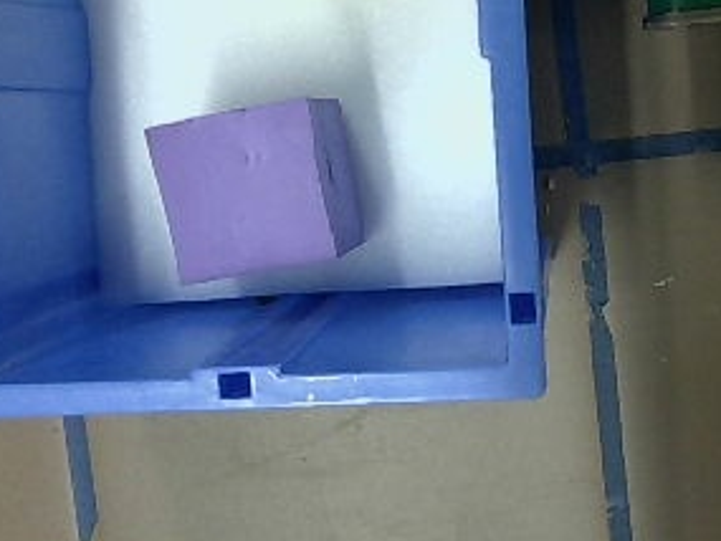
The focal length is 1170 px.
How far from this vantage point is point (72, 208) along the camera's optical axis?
0.476 metres

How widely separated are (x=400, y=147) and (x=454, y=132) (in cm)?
2.2

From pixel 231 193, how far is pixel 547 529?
0.692 feet

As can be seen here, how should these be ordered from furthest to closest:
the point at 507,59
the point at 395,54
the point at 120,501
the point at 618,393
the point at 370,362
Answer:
the point at 120,501
the point at 618,393
the point at 395,54
the point at 370,362
the point at 507,59

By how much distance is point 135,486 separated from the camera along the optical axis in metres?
0.549

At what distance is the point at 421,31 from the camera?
18.13 inches

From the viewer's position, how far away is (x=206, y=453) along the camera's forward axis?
0.540m

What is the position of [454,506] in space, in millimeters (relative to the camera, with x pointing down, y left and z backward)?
(104, -42, -522)

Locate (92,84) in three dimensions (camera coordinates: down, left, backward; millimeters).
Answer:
(-75, 107, -487)

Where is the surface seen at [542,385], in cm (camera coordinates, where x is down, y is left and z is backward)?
(3.6, -5.7, -36.7)

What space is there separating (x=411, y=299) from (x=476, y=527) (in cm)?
11.5

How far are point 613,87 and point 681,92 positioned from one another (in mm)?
29

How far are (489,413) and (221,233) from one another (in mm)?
155

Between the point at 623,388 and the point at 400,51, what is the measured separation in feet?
0.567

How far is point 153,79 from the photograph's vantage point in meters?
0.482

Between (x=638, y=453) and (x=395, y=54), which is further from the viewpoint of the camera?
(x=638, y=453)

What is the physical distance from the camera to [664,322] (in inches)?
19.36

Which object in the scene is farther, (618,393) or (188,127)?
(618,393)

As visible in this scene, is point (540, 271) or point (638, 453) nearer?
point (540, 271)

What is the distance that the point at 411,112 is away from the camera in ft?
1.528

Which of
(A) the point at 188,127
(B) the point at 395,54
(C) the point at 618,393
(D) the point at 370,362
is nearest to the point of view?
(D) the point at 370,362

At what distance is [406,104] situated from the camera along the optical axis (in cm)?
46.6

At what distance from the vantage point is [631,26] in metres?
0.475
